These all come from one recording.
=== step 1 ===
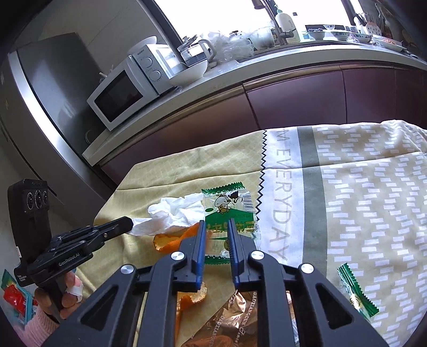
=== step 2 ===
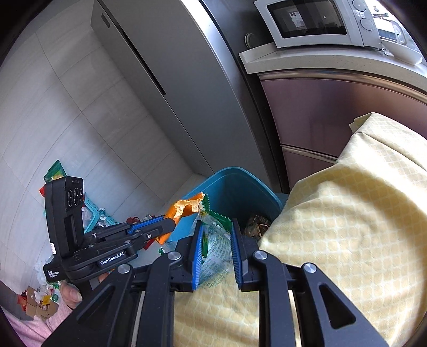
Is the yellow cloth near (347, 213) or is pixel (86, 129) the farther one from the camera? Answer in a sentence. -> Of the yellow cloth near (347, 213) and pixel (86, 129), the more remote from the camera is pixel (86, 129).
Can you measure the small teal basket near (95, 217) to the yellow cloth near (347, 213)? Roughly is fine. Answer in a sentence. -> Between the small teal basket near (95, 217) and the yellow cloth near (347, 213), the distance is 1.27 m.
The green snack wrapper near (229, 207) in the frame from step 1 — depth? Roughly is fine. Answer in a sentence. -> From where the picture was taken, the green snack wrapper near (229, 207) in the frame from step 1 is about 0.13 m away.
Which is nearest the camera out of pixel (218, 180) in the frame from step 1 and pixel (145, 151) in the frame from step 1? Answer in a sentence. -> Of the two, pixel (218, 180) in the frame from step 1 and pixel (145, 151) in the frame from step 1, the one nearest the camera is pixel (218, 180) in the frame from step 1.
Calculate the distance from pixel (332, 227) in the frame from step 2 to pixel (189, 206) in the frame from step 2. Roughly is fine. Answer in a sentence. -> distance from pixel (332, 227) in the frame from step 2 to pixel (189, 206) in the frame from step 2 is roughly 0.17 m
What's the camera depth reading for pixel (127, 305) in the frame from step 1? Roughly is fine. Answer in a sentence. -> From where the picture was taken, pixel (127, 305) in the frame from step 1 is about 0.05 m away.
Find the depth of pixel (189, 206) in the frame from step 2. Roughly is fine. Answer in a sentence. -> Seen from the camera, pixel (189, 206) in the frame from step 2 lies at a depth of 0.21 m.
